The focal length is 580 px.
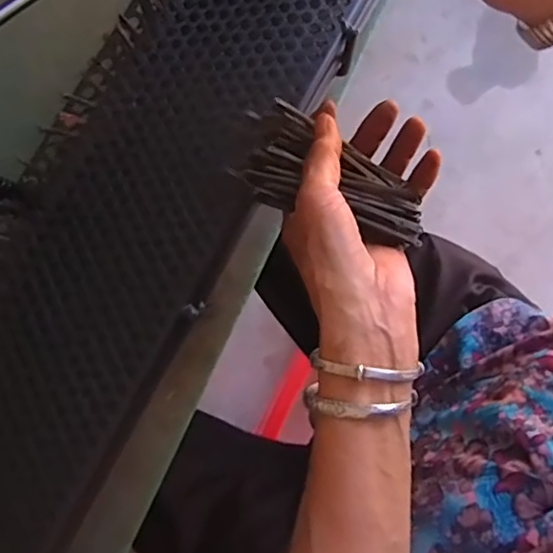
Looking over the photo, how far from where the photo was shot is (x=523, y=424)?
1.325ft

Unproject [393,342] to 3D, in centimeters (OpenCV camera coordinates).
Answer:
(6.0, 3.1, 30.5)

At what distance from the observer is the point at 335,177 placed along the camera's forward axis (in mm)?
334

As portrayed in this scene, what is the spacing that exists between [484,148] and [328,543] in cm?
93.4

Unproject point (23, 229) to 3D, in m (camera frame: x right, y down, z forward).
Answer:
(-0.165, -0.032, 0.378)

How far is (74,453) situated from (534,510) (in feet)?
0.91

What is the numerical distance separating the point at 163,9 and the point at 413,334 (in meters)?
0.27

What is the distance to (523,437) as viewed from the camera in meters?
0.39

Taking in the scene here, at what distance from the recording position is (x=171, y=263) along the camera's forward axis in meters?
0.38

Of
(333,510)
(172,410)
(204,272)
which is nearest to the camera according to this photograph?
(333,510)

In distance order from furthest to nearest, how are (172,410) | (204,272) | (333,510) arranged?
1. (172,410)
2. (204,272)
3. (333,510)

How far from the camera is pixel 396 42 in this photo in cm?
100.2

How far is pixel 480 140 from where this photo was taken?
107.6 cm

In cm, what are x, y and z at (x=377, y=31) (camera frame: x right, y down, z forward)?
(18.4, -44.3, 98.7)

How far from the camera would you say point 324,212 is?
31.7 centimetres

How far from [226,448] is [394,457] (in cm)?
24.1

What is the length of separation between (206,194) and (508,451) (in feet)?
0.85

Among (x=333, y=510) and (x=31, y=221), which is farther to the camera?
(x=31, y=221)

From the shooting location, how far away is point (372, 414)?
30.9cm

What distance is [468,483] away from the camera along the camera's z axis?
0.40 m

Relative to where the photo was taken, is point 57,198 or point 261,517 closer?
point 57,198

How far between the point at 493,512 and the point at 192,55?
0.35 metres

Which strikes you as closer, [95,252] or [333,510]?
[333,510]
